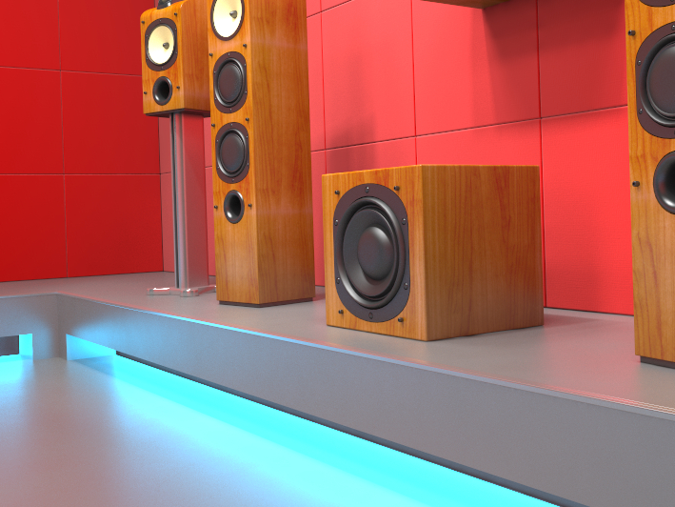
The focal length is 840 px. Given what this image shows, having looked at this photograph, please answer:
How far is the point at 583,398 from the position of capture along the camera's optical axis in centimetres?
120

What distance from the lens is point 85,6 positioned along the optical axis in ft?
13.2

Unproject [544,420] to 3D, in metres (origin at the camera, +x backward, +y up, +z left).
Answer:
(-1.26, -0.24, -0.30)

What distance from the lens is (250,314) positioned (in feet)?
7.57

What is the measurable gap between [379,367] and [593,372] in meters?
0.38

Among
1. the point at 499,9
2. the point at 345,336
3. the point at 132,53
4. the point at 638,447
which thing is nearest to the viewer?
the point at 638,447

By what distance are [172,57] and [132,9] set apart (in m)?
1.51

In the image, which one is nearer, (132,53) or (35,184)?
(35,184)

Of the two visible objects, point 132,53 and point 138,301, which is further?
point 132,53

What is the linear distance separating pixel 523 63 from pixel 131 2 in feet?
8.37

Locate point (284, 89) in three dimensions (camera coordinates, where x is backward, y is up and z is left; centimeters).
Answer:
(-251, 49, 16)

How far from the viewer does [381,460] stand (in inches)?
70.1

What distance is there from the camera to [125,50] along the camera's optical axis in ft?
13.7

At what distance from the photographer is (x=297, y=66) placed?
2.54 meters

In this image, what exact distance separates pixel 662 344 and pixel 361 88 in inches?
66.4

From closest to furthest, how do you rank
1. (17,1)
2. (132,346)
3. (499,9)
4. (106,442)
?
(106,442) < (499,9) < (132,346) < (17,1)

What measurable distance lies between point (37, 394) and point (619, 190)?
5.74ft

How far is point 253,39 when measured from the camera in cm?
242

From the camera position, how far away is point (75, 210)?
403 centimetres

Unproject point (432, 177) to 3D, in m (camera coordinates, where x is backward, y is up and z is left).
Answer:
(-1.73, 0.15, -0.19)

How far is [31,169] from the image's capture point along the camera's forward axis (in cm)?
391

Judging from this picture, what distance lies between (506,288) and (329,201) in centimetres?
45

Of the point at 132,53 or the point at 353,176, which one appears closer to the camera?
the point at 353,176
